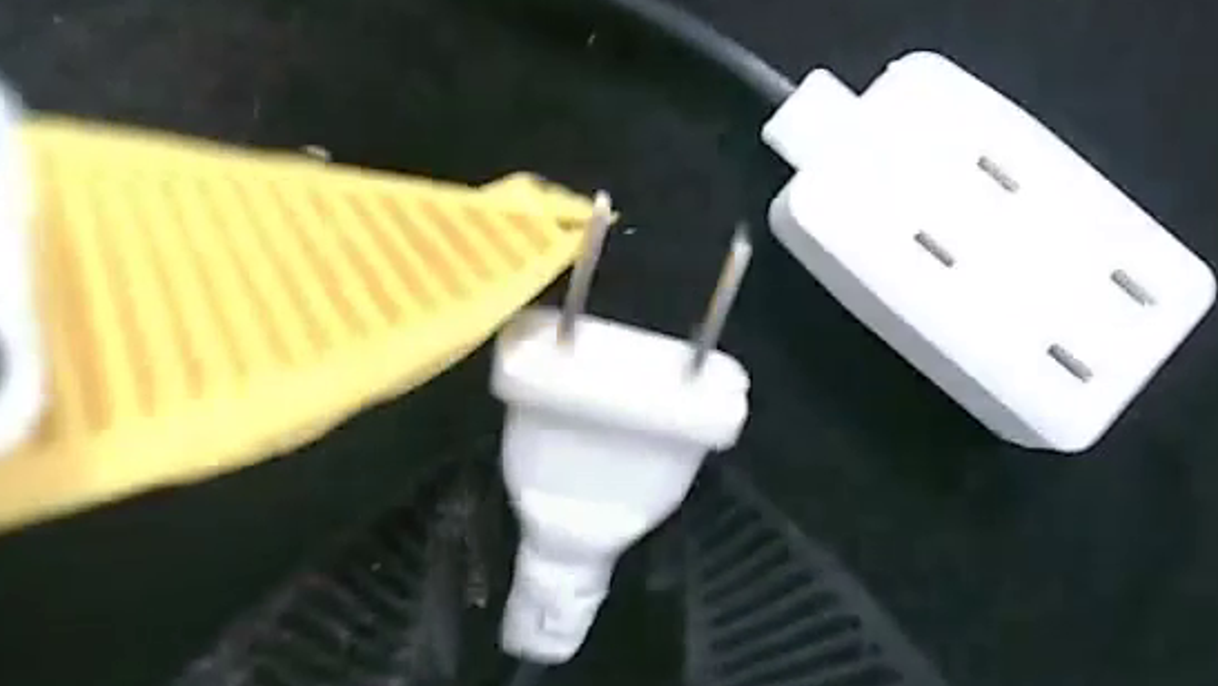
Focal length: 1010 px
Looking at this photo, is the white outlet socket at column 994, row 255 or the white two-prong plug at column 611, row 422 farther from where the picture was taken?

The white outlet socket

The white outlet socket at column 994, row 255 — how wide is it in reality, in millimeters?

32 mm

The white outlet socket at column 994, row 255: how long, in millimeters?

57 mm

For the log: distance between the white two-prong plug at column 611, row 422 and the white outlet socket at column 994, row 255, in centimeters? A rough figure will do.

6 cm

